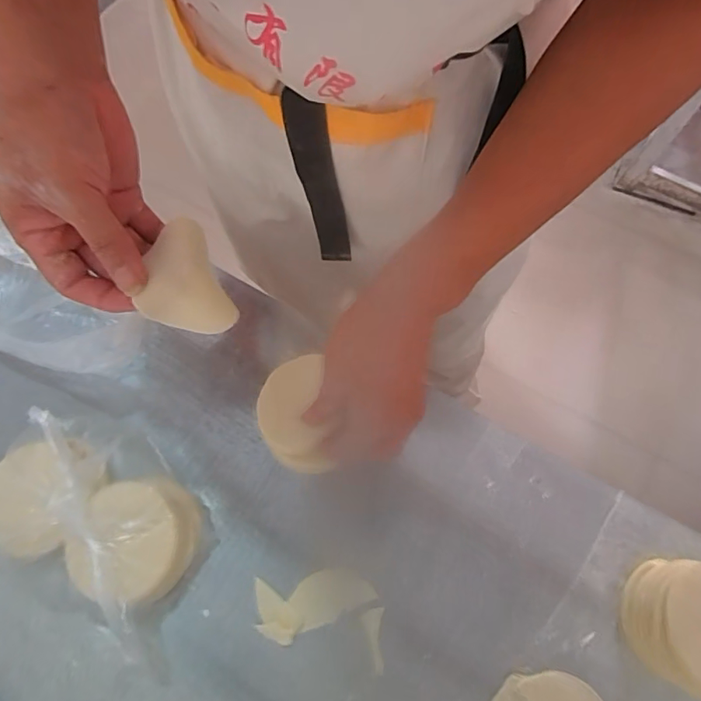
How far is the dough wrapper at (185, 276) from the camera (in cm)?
32.0
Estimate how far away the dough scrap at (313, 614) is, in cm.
37.2
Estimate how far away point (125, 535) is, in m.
0.346
